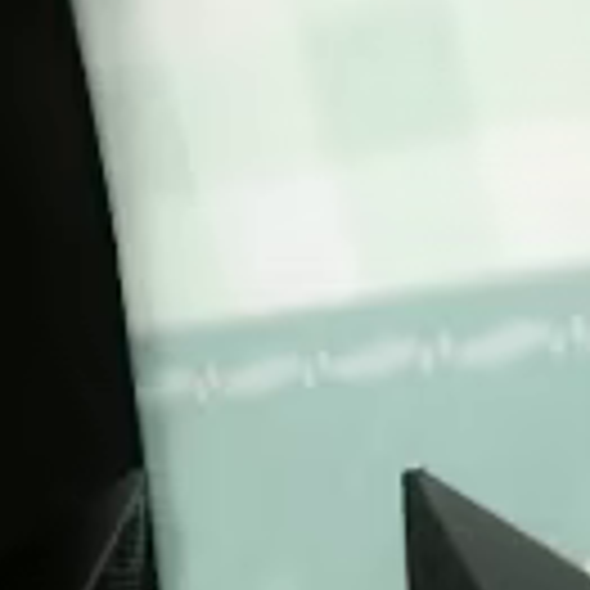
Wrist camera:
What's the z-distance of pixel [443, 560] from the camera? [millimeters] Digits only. 166
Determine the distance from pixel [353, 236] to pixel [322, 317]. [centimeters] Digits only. 2.8
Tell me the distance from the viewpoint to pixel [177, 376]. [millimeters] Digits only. 342
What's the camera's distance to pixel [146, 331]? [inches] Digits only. 13.4
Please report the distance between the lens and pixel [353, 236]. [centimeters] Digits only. 30.9
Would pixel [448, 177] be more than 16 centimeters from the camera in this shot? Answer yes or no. yes
